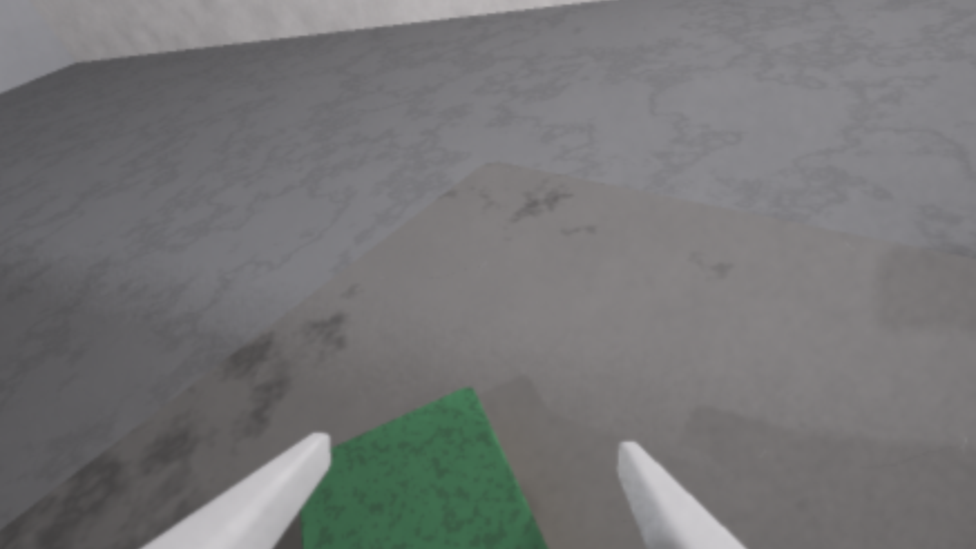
measured fingertip distance to the spot at pixel (10, 387): 32.6cm
the spot at pixel (347, 498) lateral offset from jaws: 4.4cm left
Up/down (gripper camera) from the tool axis to the spot at pixel (347, 498): Down
end effector approach distance the spot at pixel (347, 498): 1.5cm
